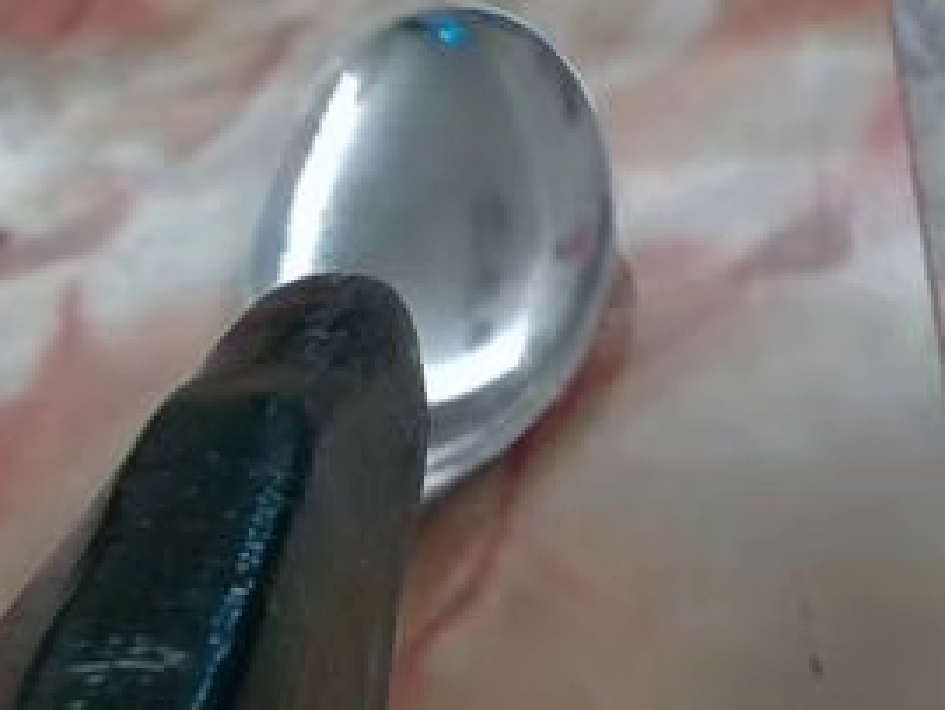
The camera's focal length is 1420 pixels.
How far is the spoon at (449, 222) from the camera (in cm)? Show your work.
Physical size: about 4.2 cm
Edges: (327, 78), (575, 372)
Size in the image = sqrt((575 - 327)^2 + (372 - 78)^2) = 385 px
Depth = focal length * physical size / size in the image = 1420 * 4.2 / 385 = 15.5 cm
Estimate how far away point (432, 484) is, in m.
0.14
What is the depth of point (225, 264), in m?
0.17
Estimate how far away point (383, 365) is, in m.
0.09
